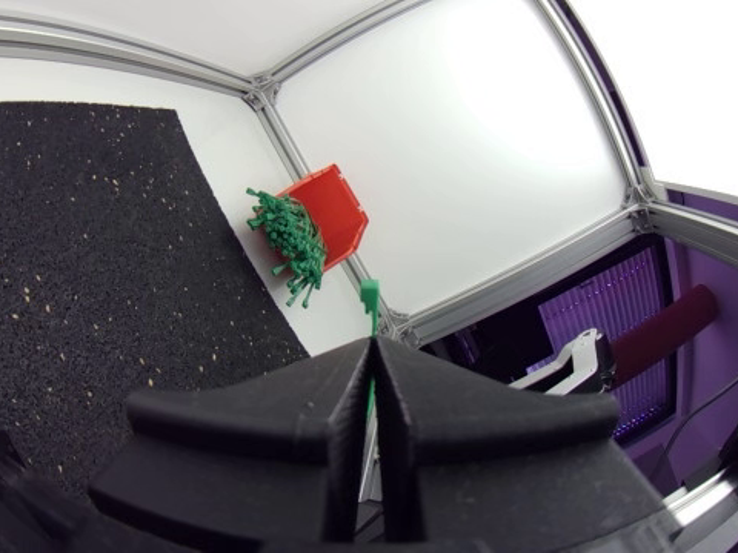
At what distance from the camera does the red box seen at column 332, row 208 appear? Give it in inches. Number only.
Answer: 28.4
If you measured from the camera, how much farther would pixel column 477, row 34 be than pixel column 209, row 355? Give it in inches. Number only.
Answer: 12.1
I need to know: is pixel column 183, row 68 nearer the camera than pixel column 621, row 349 is? Reply YES or NO.
Answer: YES
which one is more distant pixel column 206, row 217 or pixel column 214, row 79
Answer: pixel column 214, row 79
Tell me the distance between pixel column 214, row 79 and the red box seen at column 332, row 208. Give it in inches. Number only.
Answer: 14.4
the depth at pixel column 560, row 315? Give it in inches. Number only.
Answer: 100.5
Compute the norm of the vector from pixel column 477, row 34 to pixel column 621, row 349. Give it in inches. Number only.
Answer: 93.1
